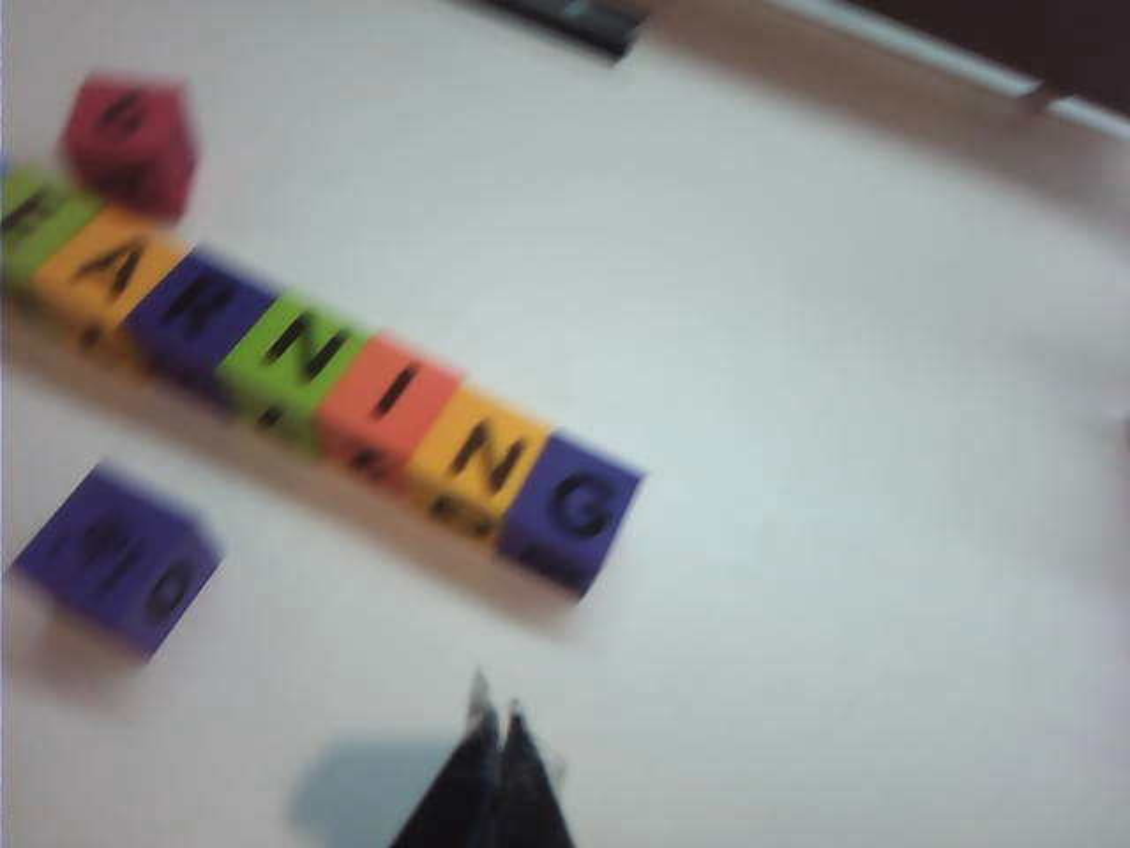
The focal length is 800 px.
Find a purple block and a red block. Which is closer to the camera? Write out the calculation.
Purple block: pixel (571, 504), depth ≈ 37.4 cm
Red block: pixel (128, 136), depth ≈ 42.7 cm
Compare the depths: 37.4 < 42.7
Answer: purple block
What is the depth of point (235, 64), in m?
0.532
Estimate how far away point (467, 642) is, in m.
0.388
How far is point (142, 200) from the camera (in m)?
0.443
